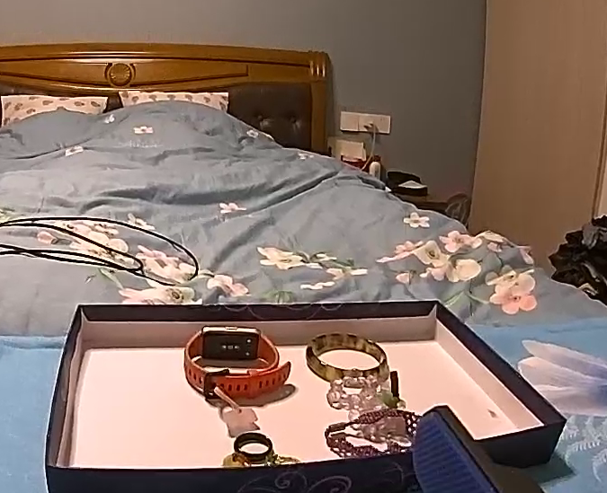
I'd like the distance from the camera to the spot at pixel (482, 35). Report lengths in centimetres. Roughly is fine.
Depth: 261 centimetres.

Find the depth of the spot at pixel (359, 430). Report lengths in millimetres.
Roughly 332 millimetres.

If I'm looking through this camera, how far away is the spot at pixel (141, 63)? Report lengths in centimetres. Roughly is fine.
219 centimetres, roughly.

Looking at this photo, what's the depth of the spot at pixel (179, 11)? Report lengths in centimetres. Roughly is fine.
Estimated at 223 centimetres.

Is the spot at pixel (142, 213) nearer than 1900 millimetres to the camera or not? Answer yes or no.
yes

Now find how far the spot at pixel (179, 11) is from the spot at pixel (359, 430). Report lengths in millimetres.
It's about 2288 millimetres.

